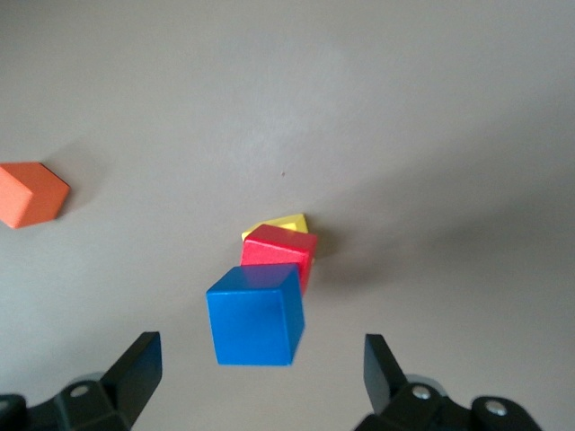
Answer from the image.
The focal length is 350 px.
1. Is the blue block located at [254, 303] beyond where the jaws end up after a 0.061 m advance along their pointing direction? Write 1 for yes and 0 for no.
0
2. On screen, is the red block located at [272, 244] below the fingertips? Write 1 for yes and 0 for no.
0.
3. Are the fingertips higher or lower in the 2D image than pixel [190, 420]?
Higher.
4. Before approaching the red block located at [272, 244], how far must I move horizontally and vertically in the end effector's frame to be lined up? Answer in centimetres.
0.1 cm to the left, 3.0 cm up.
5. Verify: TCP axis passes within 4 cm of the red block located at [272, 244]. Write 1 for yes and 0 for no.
1
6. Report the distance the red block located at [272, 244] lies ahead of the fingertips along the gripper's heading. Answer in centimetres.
8.8 cm.
